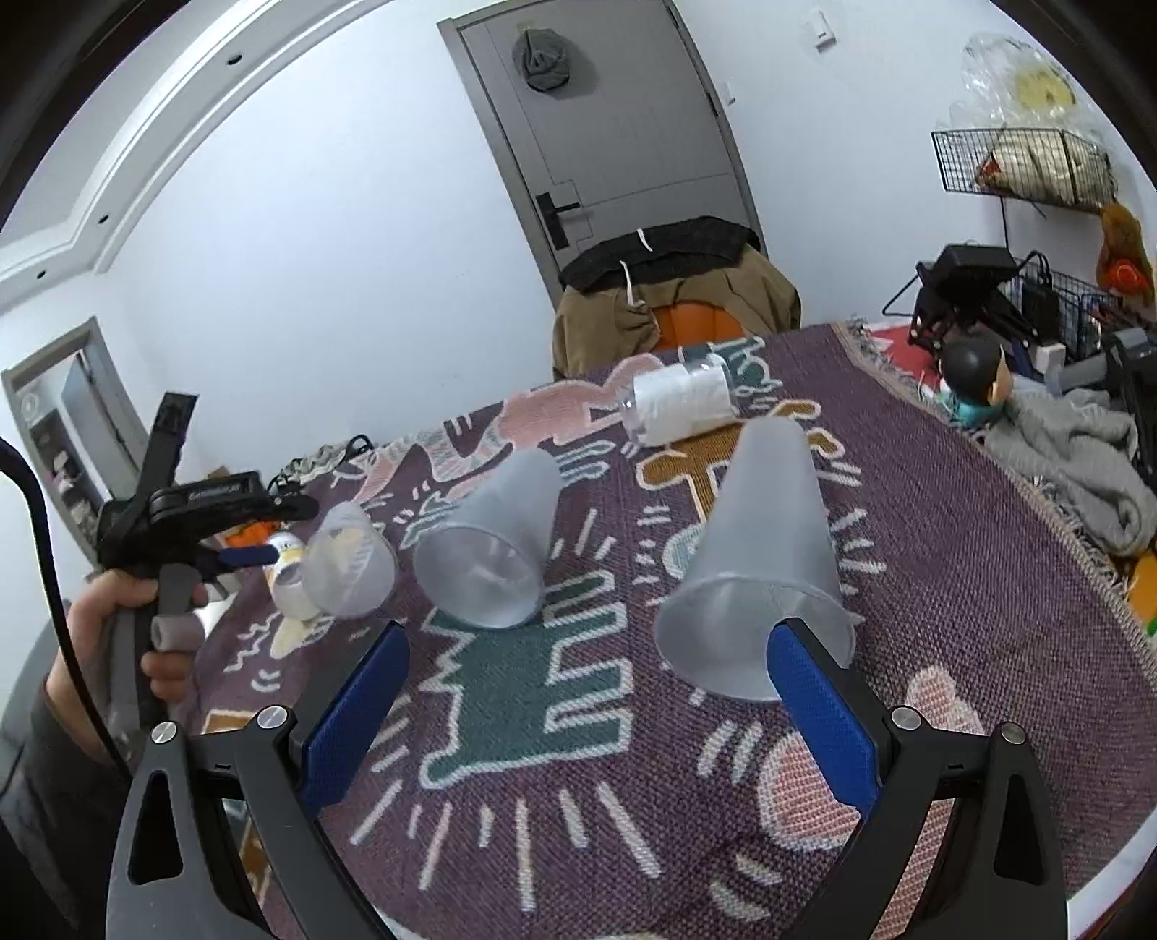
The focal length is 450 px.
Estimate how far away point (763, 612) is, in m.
0.229
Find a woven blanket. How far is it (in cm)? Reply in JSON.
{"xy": [544, 784], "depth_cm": 18.9}
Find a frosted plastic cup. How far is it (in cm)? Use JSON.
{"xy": [479, 566], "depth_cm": 27.5}
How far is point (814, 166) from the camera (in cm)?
85.9
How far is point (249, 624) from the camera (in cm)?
39.1
